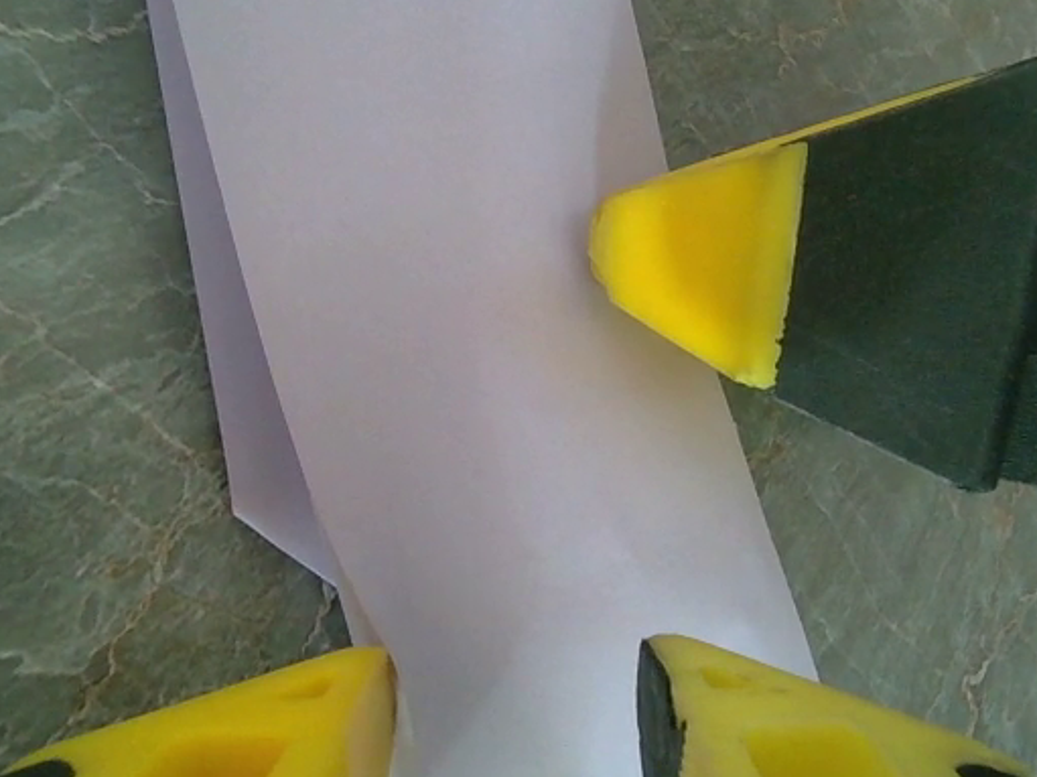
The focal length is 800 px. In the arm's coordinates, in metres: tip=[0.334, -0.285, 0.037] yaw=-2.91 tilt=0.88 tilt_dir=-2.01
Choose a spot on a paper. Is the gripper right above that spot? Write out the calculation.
Paper: pixel (408, 94)
Where the gripper would land: (414, 658)
Gap right in the picture: about -0.004 m
Gap up in the picture: about 0.085 m
Picture right, in the arm's axes = (cos(yaw), sin(yaw)) = (cos(-2.91), sin(-2.91)) = (-0.973, -0.230)
Picture up, in the arm's axes = (-sin(yaw), cos(yaw)) = (0.230, -0.973)
Move = gap right * picture right + gap up * picture up = -0.004 * (-0.973, -0.230) + 0.085 * (0.230, -0.973) = (0.023, -0.082) m
New position = tip + move = (0.334, -0.285) + (0.023, -0.082) = (0.357, -0.367) m
Distance to move = sqrt(0.023^2 + (-0.082)^2) = 0.085 m
Lined up (within 0.02 m)? 0.085 >= 0.02, so no
